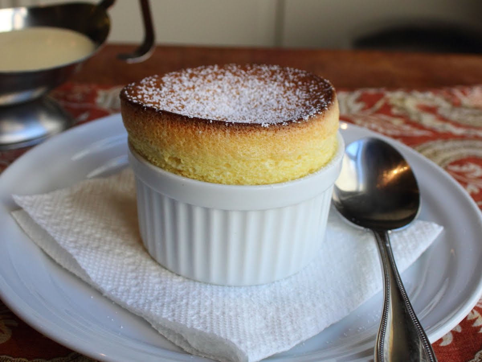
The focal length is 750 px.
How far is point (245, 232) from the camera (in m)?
0.317
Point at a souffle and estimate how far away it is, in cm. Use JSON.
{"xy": [234, 122], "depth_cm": 30.1}
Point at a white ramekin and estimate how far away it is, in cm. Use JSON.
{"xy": [233, 224], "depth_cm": 31.5}
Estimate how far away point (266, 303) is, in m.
0.315
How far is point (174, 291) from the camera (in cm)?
31.8
